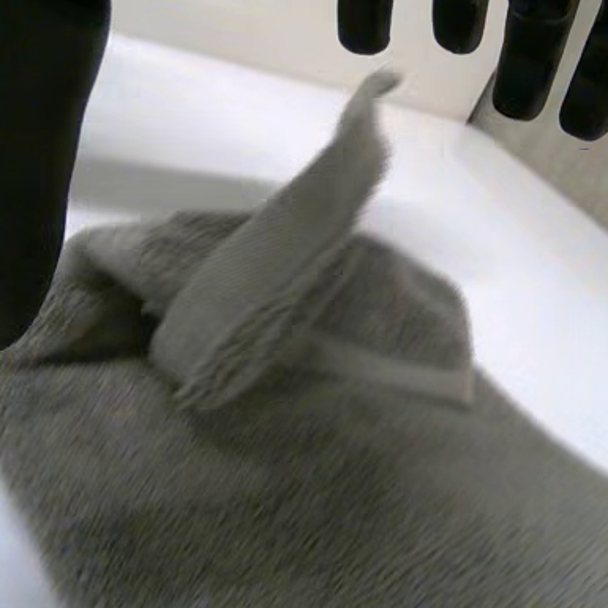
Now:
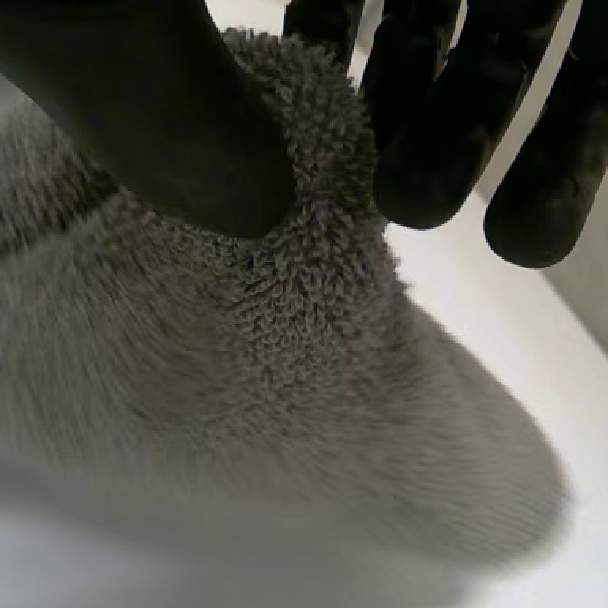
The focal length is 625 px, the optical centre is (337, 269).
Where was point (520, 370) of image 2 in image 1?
out of view
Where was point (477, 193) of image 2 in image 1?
out of view
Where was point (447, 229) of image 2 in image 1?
out of view
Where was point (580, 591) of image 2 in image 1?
out of view
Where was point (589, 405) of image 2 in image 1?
out of view
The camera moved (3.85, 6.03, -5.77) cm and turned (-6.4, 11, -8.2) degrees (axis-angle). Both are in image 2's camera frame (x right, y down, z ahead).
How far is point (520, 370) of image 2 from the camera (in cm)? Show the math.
Match in image 1: out of view, so can't triangulate
Depth by eye: about 52.3 cm
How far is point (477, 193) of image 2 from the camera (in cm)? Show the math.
Match in image 1: out of view, so can't triangulate
Depth by eye: about 78.4 cm
